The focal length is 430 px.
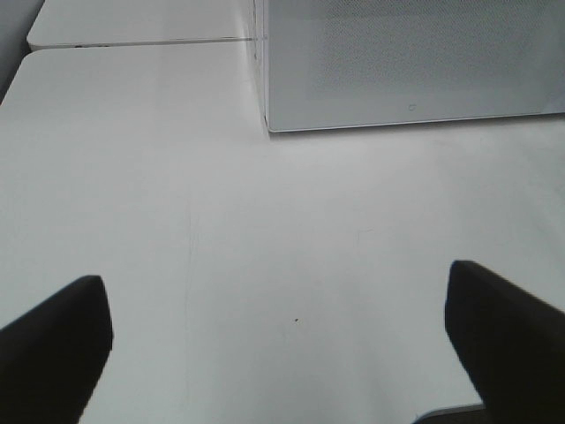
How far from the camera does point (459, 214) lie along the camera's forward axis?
46.4 centimetres

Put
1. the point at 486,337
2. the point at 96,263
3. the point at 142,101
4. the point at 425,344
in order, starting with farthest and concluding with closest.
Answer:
the point at 142,101, the point at 96,263, the point at 425,344, the point at 486,337

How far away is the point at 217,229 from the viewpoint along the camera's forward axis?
0.447 metres

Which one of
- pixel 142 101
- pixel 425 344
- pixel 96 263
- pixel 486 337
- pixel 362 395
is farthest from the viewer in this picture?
pixel 142 101

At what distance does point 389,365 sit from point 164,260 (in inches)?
8.82

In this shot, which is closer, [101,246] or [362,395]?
[362,395]

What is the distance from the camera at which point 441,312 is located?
15.37 inches

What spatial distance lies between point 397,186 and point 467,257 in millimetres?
105

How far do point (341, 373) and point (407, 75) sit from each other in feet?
1.064

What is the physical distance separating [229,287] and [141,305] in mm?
78

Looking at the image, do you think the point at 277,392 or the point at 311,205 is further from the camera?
the point at 311,205

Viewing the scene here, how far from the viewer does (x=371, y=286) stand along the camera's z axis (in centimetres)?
40.6

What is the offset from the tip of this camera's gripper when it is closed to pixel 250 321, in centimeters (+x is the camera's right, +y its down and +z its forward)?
(-2.7, 8.1, 26.1)

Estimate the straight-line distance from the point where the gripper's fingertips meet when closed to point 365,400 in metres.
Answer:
0.263

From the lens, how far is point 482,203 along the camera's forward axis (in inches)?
18.68

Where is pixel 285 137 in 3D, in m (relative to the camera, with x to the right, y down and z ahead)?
(0.006, -0.069, 0.541)

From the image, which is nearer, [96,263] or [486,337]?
[486,337]

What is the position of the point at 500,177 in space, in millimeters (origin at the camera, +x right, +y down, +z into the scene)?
(250, -17, 500)

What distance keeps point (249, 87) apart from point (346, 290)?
332mm

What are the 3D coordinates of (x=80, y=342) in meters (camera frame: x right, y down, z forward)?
(-0.047, 0.035, 0.104)

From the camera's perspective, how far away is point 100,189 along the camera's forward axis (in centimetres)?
48.1

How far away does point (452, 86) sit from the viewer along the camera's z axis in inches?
20.25

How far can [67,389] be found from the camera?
99 millimetres

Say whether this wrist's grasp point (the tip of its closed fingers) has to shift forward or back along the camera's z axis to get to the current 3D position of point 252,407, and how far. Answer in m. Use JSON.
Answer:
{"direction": "forward", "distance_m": 0.215}

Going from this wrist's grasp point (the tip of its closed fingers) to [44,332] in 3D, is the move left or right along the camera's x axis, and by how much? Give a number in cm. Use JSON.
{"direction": "left", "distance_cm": 4.8}

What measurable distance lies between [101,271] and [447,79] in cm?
42.4

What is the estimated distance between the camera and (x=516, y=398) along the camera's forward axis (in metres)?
0.092
